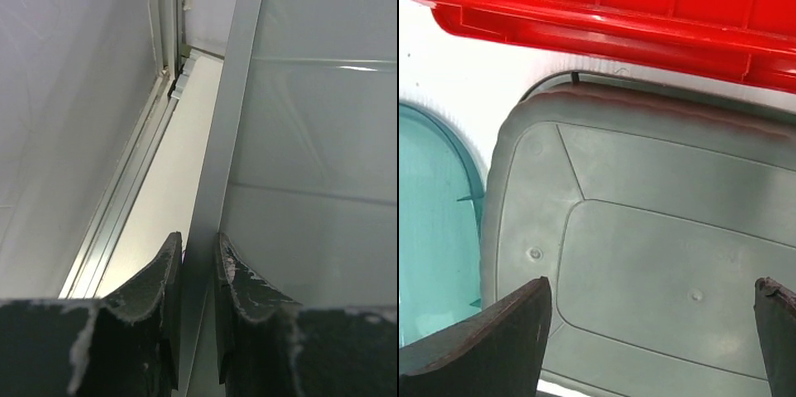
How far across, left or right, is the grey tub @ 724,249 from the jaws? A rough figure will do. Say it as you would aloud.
Five centimetres right
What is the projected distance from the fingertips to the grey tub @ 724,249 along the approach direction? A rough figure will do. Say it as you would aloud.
Nine centimetres
